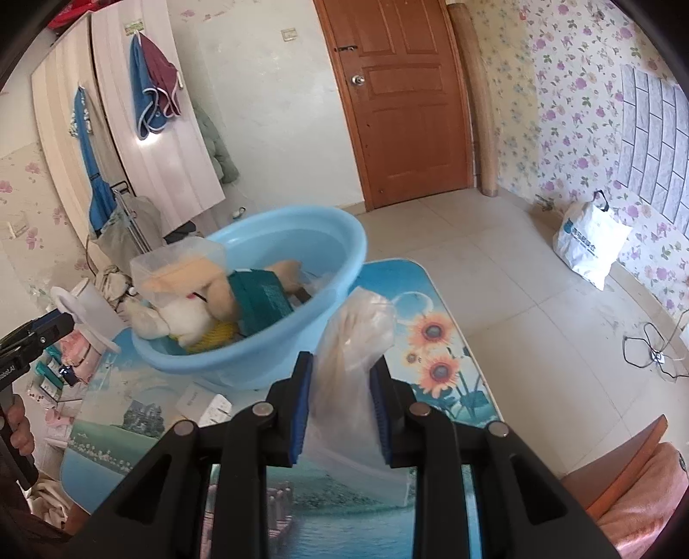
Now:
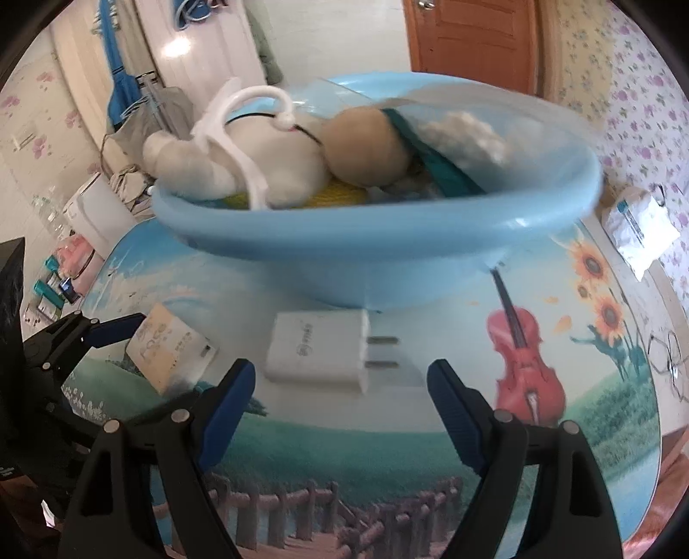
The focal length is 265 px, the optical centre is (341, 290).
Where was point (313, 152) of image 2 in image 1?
[203, 308]
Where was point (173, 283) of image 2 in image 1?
[152, 376]
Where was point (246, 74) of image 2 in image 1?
[202, 179]
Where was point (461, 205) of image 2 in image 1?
[213, 353]
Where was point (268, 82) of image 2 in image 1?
[223, 182]
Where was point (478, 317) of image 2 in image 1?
hidden
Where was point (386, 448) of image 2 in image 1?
hidden
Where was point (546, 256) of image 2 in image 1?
hidden
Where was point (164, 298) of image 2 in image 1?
[147, 386]
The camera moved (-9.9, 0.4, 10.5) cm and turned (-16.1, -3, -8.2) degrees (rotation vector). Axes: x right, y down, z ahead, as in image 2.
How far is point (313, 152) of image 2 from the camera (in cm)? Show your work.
Same point in image 1: (203, 308)
Lens distortion: too large to triangulate
Depth by eye ≈ 11.7 cm
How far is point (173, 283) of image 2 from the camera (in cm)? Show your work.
Same point in image 1: (152, 376)
Lens distortion: too large to triangulate
Depth by eye ≈ 20.0 cm
